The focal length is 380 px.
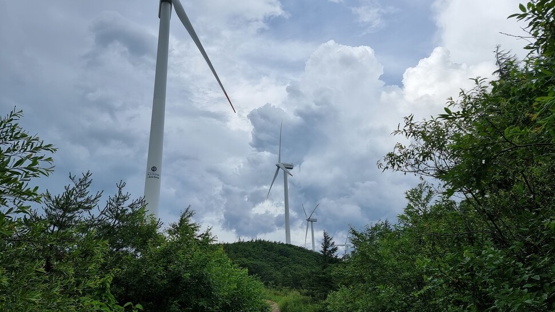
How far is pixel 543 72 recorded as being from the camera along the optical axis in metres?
3.81

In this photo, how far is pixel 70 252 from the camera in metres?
6.82

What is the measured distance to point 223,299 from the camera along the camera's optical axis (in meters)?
16.1

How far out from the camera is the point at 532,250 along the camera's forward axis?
5.33m

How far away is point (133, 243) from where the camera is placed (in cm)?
1513

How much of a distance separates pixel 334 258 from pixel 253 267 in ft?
98.6

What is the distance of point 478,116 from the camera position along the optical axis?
6422 mm

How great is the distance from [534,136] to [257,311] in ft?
66.0

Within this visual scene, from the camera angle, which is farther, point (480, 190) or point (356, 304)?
point (356, 304)

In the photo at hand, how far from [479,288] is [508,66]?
4206 millimetres

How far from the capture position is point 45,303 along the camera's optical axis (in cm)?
449

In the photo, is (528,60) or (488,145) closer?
(488,145)

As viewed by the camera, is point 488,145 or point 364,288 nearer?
point 488,145

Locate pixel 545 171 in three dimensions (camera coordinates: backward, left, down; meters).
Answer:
(-5.68, -4.01, 0.24)

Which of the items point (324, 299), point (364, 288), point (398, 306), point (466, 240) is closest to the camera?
point (466, 240)

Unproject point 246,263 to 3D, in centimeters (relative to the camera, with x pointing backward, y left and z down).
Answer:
(-6788, 548, 1920)

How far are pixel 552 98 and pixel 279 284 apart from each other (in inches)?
2417

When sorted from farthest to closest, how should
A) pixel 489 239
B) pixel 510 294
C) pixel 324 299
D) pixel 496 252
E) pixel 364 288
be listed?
1. pixel 324 299
2. pixel 364 288
3. pixel 489 239
4. pixel 496 252
5. pixel 510 294

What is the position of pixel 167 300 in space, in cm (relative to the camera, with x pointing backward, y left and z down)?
(-1417, 409, 540)

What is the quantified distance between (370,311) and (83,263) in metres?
9.78

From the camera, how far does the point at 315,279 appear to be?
40.0 meters

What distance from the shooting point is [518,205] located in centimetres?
568

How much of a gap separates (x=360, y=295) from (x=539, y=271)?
12585mm
